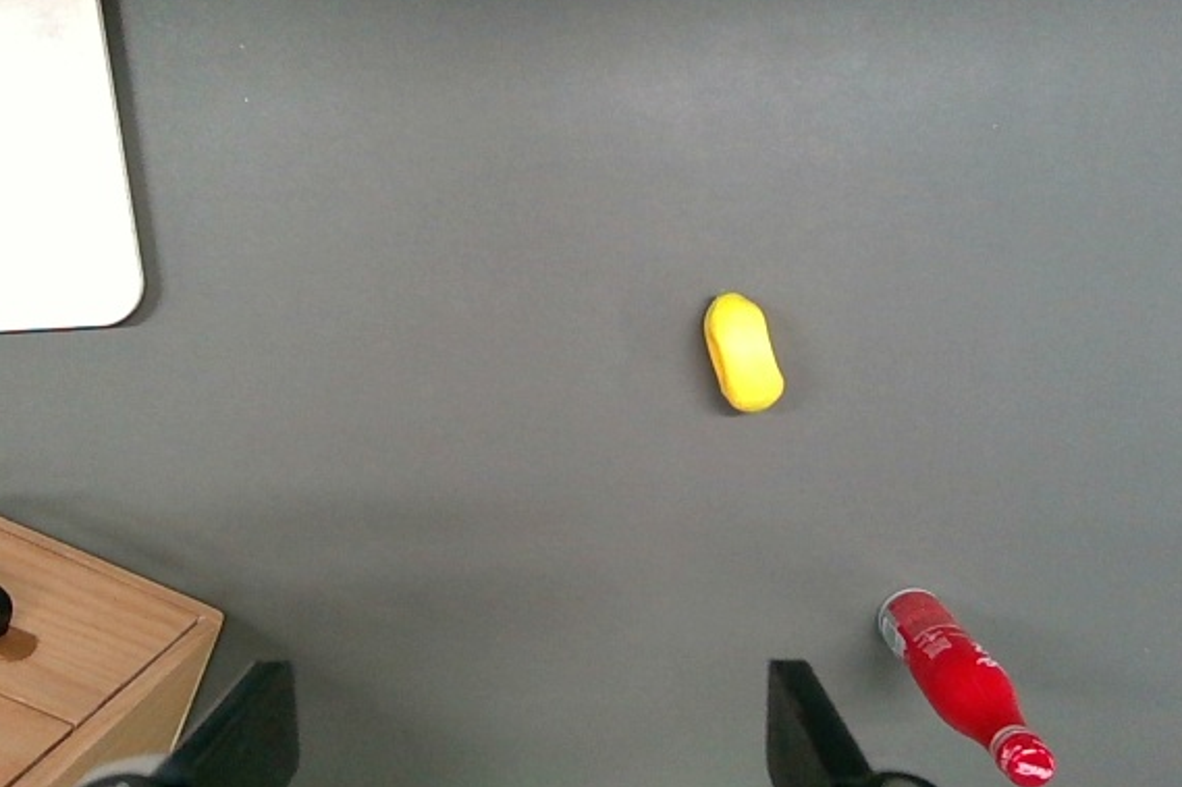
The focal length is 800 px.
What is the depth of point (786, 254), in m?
0.58
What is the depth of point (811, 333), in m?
0.59
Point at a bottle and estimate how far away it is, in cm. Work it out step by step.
Pixel: (966, 686)
Edge pixels: (940, 715), (995, 662)
Apparent span = sqrt((995 - 940)^2 + (715 - 662)^2) = 76 px
Physical span ≈ 5.0 cm
Depth = focal length * physical span / apparent span = 800 * 5.0 / 76 = 52.6 cm
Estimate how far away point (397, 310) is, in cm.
59.0
